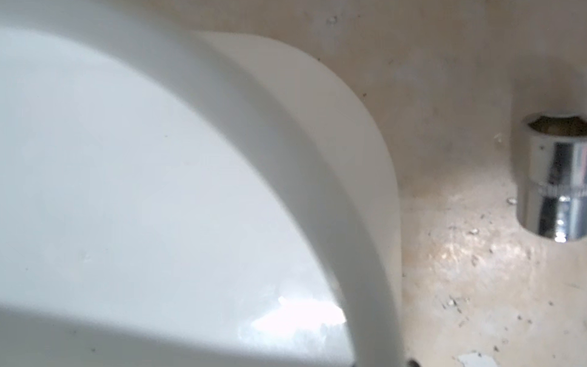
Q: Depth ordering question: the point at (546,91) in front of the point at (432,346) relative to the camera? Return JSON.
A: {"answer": true}
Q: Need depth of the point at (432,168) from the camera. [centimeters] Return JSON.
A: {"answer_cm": 11.5}
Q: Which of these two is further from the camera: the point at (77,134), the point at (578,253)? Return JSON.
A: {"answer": "point at (77,134)"}
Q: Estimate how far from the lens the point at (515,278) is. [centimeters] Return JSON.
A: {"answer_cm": 11.9}
